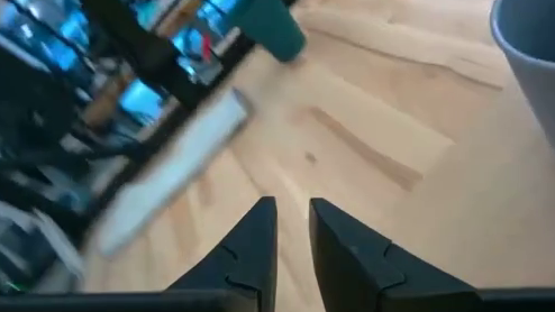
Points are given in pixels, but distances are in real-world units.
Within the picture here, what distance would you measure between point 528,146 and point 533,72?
92 millimetres

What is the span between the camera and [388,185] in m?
0.310

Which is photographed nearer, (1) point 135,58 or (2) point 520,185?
(2) point 520,185

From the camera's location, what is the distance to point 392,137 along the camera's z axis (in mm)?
337

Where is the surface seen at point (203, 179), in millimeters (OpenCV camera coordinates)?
(-109, 34, 540)

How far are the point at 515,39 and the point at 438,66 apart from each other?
20.6cm

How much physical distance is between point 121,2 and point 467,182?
0.550m

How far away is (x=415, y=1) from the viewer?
16.97 inches

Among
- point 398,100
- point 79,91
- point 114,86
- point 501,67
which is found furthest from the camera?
point 79,91

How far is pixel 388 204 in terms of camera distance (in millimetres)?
299

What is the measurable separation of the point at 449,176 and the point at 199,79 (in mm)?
576

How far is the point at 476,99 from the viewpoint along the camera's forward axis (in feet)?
0.980

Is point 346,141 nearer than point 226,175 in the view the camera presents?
Yes

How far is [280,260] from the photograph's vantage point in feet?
1.128

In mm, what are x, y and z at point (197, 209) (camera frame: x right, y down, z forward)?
(-111, 73, 503)

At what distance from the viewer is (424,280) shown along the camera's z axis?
0.208ft

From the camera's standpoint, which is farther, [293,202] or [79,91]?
[79,91]

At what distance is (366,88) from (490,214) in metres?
0.230

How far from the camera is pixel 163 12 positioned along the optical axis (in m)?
1.754

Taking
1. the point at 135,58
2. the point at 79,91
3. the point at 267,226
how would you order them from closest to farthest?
the point at 267,226 < the point at 135,58 < the point at 79,91

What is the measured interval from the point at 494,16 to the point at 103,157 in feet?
2.307

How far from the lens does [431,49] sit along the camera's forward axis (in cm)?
36.6

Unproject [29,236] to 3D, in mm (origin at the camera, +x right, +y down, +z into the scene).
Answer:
(-1610, 522, 2317)
